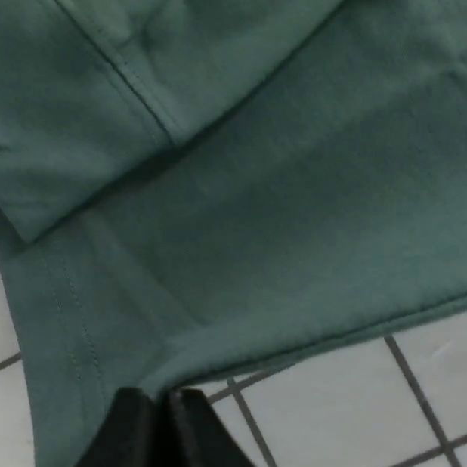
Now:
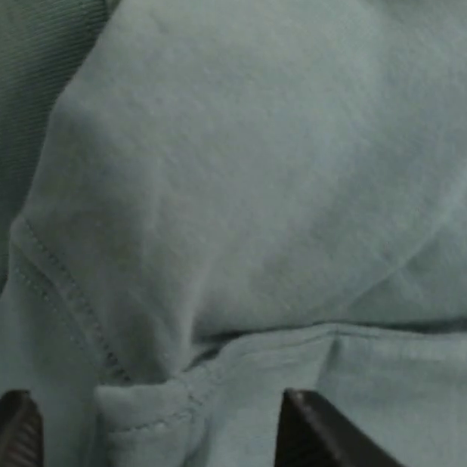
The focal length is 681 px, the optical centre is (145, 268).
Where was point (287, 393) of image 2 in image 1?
on the gripper
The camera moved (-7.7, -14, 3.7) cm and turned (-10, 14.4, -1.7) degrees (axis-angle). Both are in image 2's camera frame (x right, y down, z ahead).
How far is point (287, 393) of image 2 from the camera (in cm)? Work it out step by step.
Match in image 1: it moves with the camera, so can't triangulate
Estimated depth ≈ 11.3 cm
